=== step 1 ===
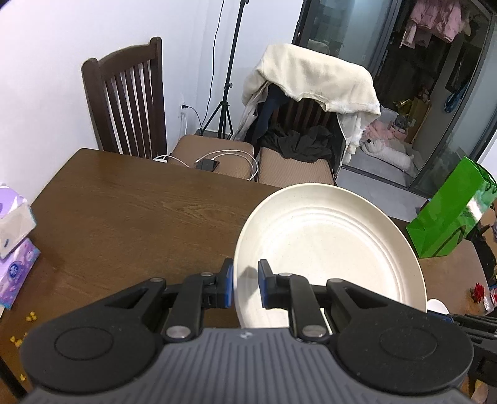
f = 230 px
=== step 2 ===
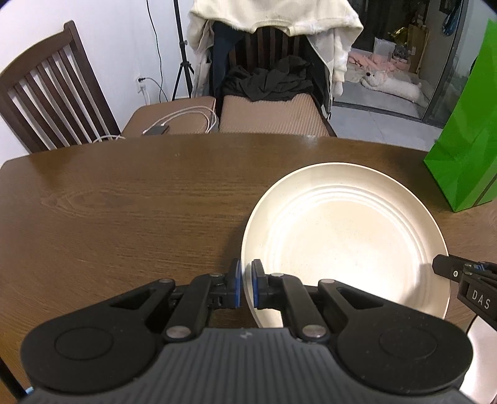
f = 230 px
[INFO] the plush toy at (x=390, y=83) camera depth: 181 cm
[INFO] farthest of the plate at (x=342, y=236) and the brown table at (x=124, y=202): The brown table
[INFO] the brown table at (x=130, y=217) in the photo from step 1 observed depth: 41 cm
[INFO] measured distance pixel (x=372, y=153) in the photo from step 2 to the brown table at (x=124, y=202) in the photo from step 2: 35 cm
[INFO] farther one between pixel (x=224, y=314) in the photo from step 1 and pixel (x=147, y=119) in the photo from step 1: Pixel (x=147, y=119) in the photo from step 1
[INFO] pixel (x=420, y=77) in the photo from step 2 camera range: 218 cm
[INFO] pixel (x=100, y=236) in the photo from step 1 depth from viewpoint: 37 cm
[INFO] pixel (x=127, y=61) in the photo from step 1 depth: 57 cm
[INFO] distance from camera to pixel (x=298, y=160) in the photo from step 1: 110 cm
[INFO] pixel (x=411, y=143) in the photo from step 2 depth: 145 cm
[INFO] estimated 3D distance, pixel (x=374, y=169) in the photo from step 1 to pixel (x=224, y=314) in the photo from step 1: 244 cm
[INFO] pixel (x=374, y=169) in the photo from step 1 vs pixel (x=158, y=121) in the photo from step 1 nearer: Pixel (x=158, y=121) in the photo from step 1
